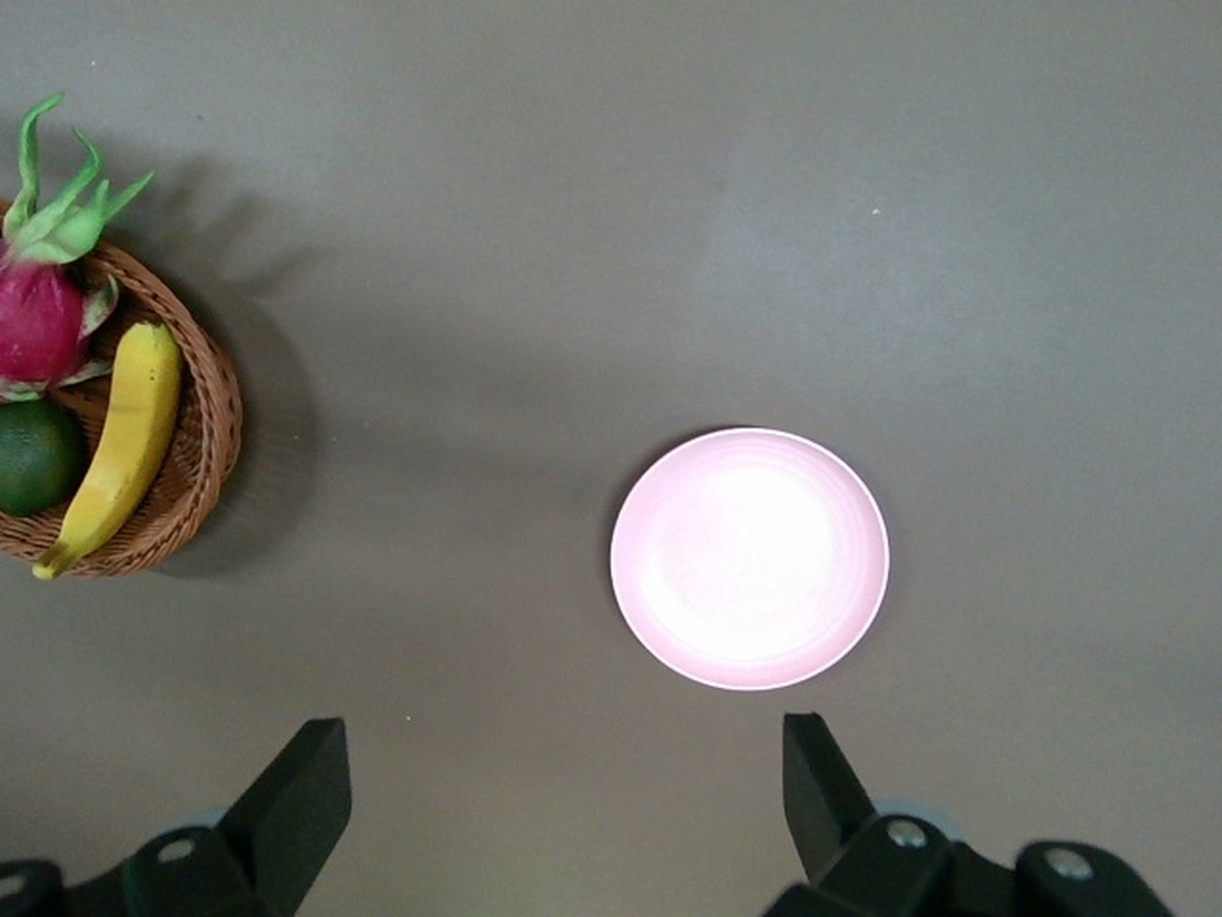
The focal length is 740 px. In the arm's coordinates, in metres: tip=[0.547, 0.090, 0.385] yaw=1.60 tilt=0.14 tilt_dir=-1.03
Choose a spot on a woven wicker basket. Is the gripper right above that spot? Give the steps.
Woven wicker basket: pixel (205, 444)
Spot straight below the gripper: (659, 446)
Offset right in the image: about -0.306 m
Offset up in the image: about 0.011 m
Image right, in the arm's axes = (cos(yaw), sin(yaw)) = (cos(1.60), sin(1.60)) = (-0.029, 1.000)
Image up, in the arm's axes = (-sin(yaw), cos(yaw)) = (-1.000, -0.029)
Move = offset right * image right + offset up * image up = -0.306 * (-0.029, 1.000) + 0.011 * (-1.000, -0.029) = (-0.002, -0.306) m
New position = tip + move = (0.547, 0.090) + (-0.002, -0.306) = (0.545, -0.216) m
Distance to move = sqrt((-0.002)^2 + (-0.306)^2) = 0.306 m
Lined up (within 0.02 m)? 0.306 >= 0.02, so no
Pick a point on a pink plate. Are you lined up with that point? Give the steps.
Pink plate: pixel (749, 543)
Spot straight below the gripper: (659, 446)
Offset right in the image: about 0.066 m
Offset up in the image: about -0.070 m
Image right, in the arm's axes = (cos(yaw), sin(yaw)) = (cos(1.60), sin(1.60)) = (-0.029, 1.000)
Image up, in the arm's axes = (-sin(yaw), cos(yaw)) = (-1.000, -0.029)
Move = offset right * image right + offset up * image up = 0.066 * (-0.029, 1.000) + (-0.070) * (-1.000, -0.029) = (0.068, 0.068) m
New position = tip + move = (0.547, 0.090) + (0.068, 0.068) = (0.615, 0.158) m
Distance to move = sqrt(0.068^2 + 0.068^2) = 0.096 m
Lined up (within 0.02 m)? 0.096 >= 0.02, so no
